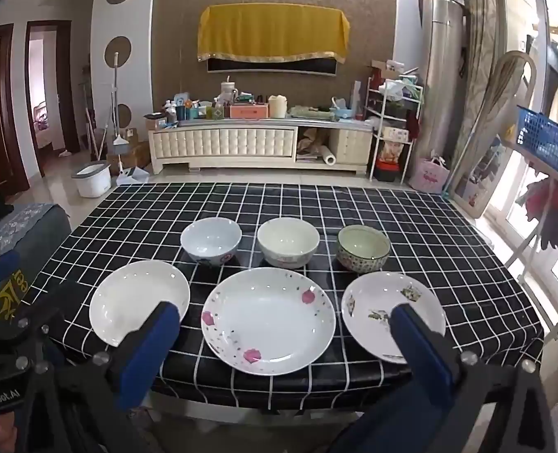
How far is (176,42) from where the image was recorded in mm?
1575

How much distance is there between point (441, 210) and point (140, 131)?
2389mm

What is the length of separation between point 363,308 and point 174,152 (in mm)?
1858

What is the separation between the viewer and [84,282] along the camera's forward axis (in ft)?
1.263

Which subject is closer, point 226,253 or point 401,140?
point 226,253

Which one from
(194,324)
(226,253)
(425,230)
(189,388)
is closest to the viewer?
(189,388)

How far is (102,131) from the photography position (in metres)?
1.793

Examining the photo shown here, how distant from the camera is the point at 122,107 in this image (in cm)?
182.5

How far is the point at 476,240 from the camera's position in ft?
1.818

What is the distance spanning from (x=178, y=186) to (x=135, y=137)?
5.237 ft

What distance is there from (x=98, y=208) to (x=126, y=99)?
185.2cm

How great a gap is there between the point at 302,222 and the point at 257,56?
5.813ft

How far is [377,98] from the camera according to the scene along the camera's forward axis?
67.62 inches

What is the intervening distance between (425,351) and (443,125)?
220.1 centimetres

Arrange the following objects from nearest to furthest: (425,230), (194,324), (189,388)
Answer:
(189,388)
(194,324)
(425,230)

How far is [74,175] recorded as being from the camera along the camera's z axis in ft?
4.648

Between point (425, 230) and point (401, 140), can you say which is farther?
point (401, 140)

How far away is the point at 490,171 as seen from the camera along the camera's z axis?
1.893 m

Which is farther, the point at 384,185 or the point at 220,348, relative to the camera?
the point at 384,185

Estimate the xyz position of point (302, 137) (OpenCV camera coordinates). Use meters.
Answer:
(0.188, -0.730, 1.971)

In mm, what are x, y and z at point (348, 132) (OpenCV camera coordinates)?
(527, -724, 1780)

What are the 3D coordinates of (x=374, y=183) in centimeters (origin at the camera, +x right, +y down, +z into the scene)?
(76.0, -34.6, 187.4)

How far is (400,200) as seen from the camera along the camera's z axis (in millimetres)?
714
